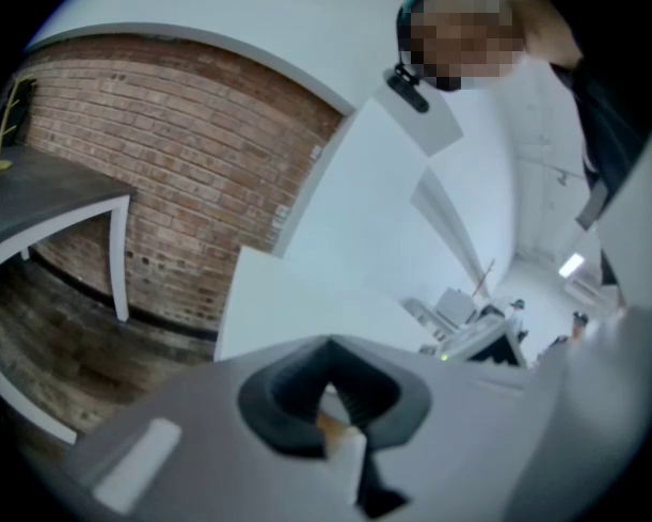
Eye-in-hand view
Point column 301, row 175 lies at roughly 641 millimeters from the camera.
Measured from the camera, the closer of point column 463, row 306 and point column 287, row 177 is point column 287, row 177.
Of point column 451, row 321 and point column 381, row 214, the one sitting further away is point column 451, row 321.
